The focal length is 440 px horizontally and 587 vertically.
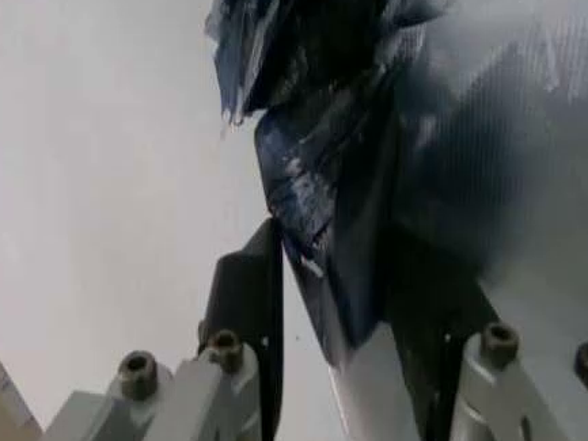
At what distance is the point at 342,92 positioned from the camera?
4.83 inches

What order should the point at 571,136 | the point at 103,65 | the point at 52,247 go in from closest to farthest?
the point at 571,136
the point at 103,65
the point at 52,247

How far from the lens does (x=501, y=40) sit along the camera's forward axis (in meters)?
0.115

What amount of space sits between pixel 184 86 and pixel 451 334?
0.535 feet

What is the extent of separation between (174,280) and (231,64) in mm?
173

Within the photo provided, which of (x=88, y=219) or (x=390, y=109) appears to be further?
(x=88, y=219)

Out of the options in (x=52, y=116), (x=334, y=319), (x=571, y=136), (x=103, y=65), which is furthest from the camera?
(x=52, y=116)

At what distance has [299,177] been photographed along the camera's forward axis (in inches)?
5.21

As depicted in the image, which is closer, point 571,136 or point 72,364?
point 571,136

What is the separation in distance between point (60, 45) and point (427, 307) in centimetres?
26.4

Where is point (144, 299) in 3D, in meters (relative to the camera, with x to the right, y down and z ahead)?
(-0.110, 0.043, 0.318)

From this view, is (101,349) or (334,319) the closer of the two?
(334,319)

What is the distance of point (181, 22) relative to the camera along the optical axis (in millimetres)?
203

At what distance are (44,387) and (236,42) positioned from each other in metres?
0.619

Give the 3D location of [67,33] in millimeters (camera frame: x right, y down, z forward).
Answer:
(-138, -85, 264)

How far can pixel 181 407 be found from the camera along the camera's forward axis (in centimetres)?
7.8

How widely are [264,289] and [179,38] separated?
0.423 feet

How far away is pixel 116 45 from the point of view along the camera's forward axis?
0.784ft

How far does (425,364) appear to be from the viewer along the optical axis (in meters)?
0.104

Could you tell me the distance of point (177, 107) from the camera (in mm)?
225

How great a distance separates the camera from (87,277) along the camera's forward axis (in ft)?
1.215

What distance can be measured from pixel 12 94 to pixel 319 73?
315 mm

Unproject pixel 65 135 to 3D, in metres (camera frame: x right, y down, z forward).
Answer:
(-0.162, -0.046, 0.308)
